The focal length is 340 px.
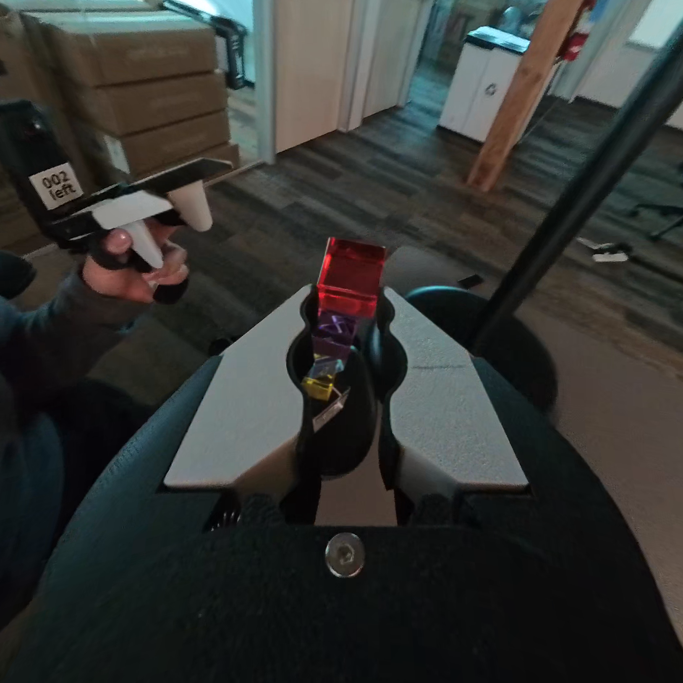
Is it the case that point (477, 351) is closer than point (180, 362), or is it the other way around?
point (477, 351)

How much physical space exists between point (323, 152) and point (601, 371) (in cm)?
267.1

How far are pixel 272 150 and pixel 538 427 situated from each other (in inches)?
102.20

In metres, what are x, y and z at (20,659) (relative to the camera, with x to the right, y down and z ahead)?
(-0.042, 0.041, 0.048)

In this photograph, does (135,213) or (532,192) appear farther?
(532,192)

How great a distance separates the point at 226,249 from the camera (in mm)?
1729

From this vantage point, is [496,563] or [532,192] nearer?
[496,563]

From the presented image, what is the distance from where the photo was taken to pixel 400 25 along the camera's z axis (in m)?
2.81

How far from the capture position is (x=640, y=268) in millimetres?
2237

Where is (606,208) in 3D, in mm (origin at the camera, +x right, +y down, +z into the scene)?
(2272, -1152, 2750)

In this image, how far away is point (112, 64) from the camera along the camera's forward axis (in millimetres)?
1378

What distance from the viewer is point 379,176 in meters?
2.47

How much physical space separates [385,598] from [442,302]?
434 mm

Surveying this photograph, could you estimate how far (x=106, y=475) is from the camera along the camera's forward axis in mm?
68

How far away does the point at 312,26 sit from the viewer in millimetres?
2036

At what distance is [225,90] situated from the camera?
1.84 m

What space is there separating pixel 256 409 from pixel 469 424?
0.159ft
